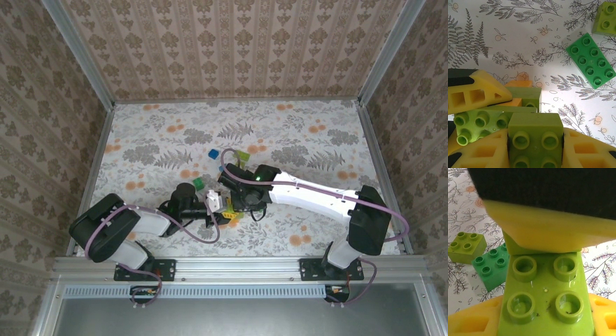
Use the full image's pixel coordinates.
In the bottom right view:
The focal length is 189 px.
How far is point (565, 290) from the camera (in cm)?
7.0
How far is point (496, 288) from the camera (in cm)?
19.0
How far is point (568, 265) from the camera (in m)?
0.079
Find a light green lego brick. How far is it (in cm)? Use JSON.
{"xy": [543, 312], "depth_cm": 6.3}
